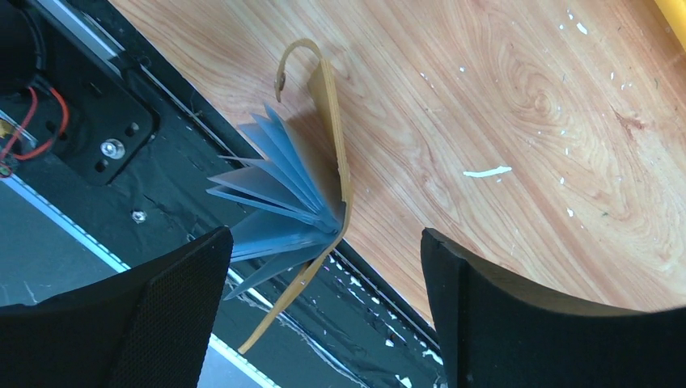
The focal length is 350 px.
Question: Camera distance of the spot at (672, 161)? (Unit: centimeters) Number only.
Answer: 24.3

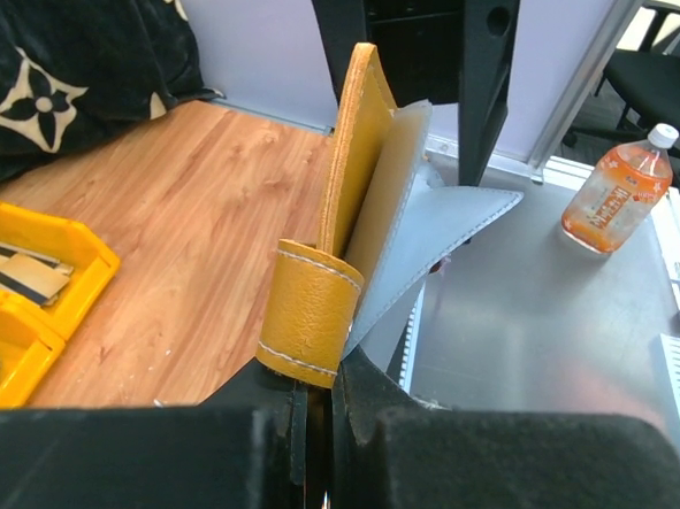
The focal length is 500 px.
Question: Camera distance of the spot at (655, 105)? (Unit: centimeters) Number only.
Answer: 199.5

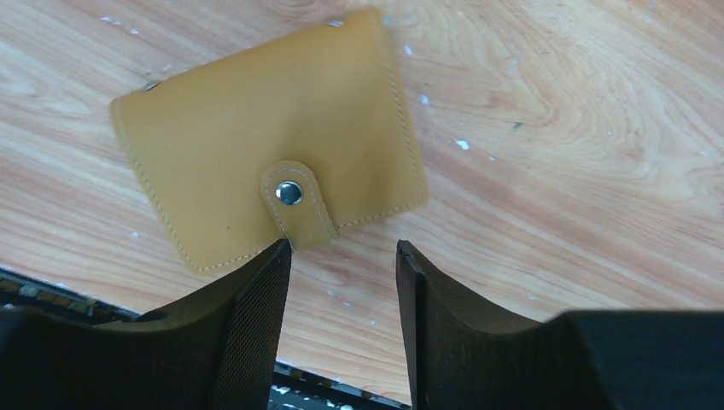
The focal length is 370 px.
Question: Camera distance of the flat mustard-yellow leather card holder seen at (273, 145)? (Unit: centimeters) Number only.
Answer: 13.9

